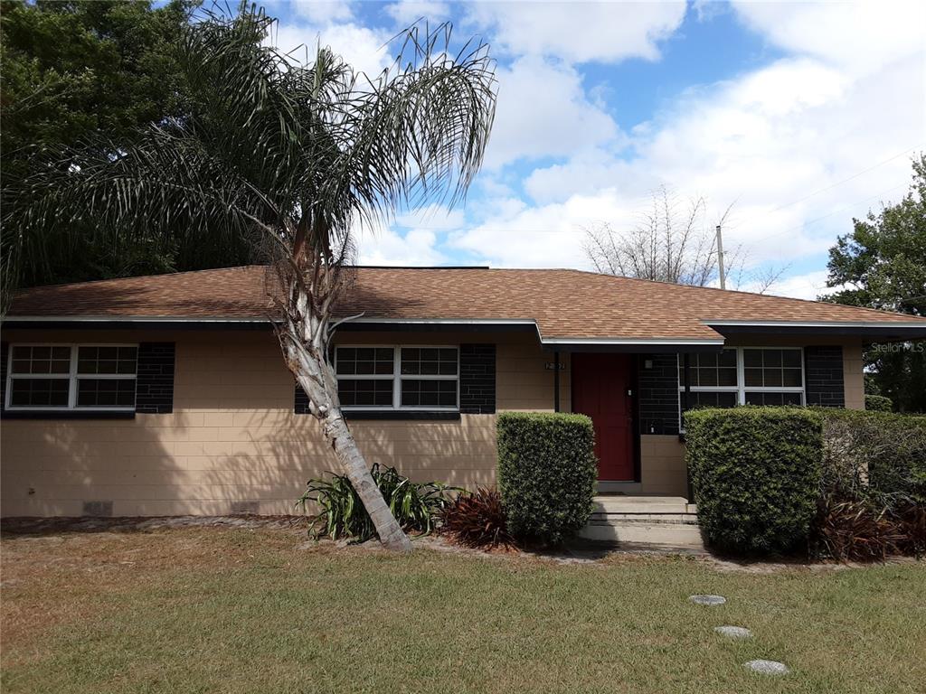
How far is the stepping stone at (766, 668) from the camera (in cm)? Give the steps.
Opposite edges: (745, 664), (788, 670)
Real span ≈ 28.4 cm
Span in pixels = √((788 − 745)² + (670 − 664)²) = 43 px
Focal length ≈ 750 px
Depth = focal length × real span / span in pixels = 750 × 28.4 / 43 = 495.3 cm
